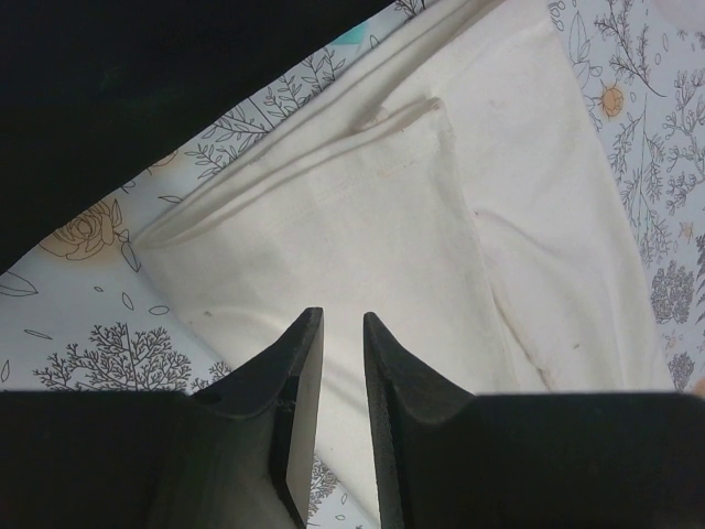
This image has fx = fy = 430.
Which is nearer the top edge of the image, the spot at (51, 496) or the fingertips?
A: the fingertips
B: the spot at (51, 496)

A

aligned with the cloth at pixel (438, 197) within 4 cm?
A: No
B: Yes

A

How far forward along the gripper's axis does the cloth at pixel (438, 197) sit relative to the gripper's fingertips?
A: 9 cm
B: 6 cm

A

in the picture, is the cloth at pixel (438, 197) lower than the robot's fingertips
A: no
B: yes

A

